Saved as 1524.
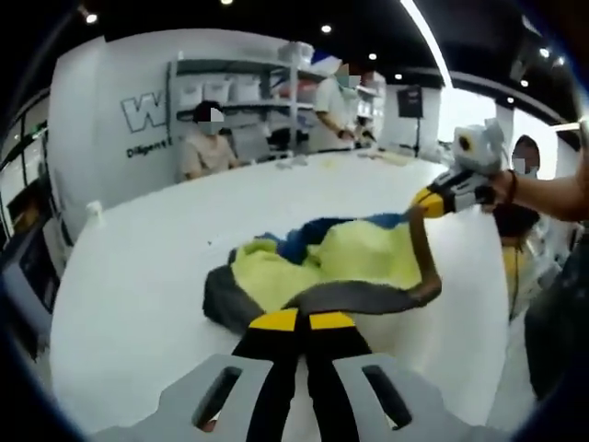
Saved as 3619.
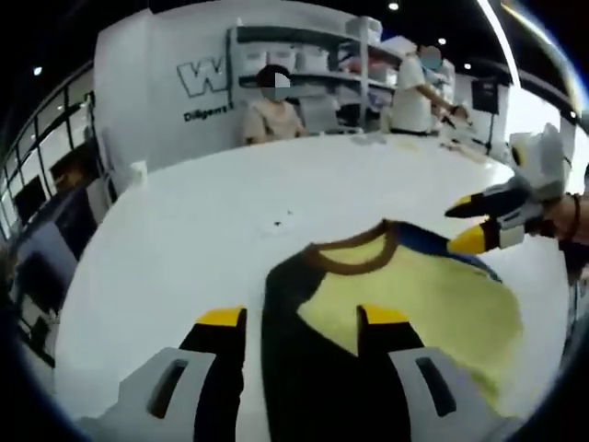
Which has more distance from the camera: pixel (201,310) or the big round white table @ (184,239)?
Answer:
Depth comparison of the big round white table @ (184,239) and pixel (201,310): the farther is the big round white table @ (184,239).
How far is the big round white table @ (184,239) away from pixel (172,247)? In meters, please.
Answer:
Going straight from the big round white table @ (184,239) to pixel (172,247) covers 0.03m.
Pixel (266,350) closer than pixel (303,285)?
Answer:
Yes.
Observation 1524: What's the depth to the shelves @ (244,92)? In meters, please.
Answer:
The distance from the camera to the shelves @ (244,92) is 1.82m.
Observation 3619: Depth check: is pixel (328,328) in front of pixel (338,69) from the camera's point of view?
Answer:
Yes.
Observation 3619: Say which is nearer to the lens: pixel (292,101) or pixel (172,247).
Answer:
Comparing pixel (292,101) and pixel (172,247), the smaller distance from the camera belongs to pixel (172,247).
